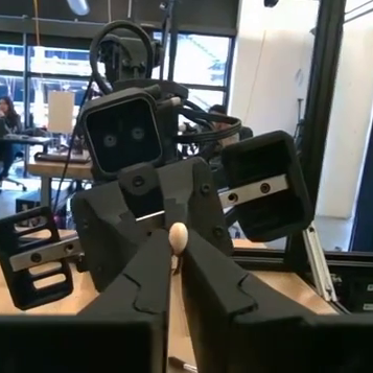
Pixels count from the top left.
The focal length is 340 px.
Is the brush seen at (175, 240) more than 0.67ft from where the picture was taken? Answer yes or no. Answer: No.
Give me the range from the camera to the point at (37, 119). Answer in a sentence. Answer: Measured from the camera, the point at (37, 119) is 12.0ft away.
Would the point at (120, 115) be farther from the viewpoint than the point at (370, 61)? Answer yes or no. Answer: No.
Check whether the distance from the camera to the point at (226, 163) exceeds 0.3ft. Answer yes or no. Answer: Yes.
Which is the far one, the point at (302, 131) or the point at (32, 114)? Answer in a sentence. Answer: Looking at the point at (302, 131) and the point at (32, 114), the one further back is the point at (32, 114).
What is the Euclidean distance between the point at (302, 131) and the brush seen at (175, 240)? Answer in a sentence. Answer: The 3D distance between the point at (302, 131) and the brush seen at (175, 240) comes to 2.0ft.
How much distance lies between the point at (370, 61) and the point at (28, 183), point to point? Answer in a sentence. Answer: Going straight from the point at (370, 61) to the point at (28, 183) covers 12.8ft.
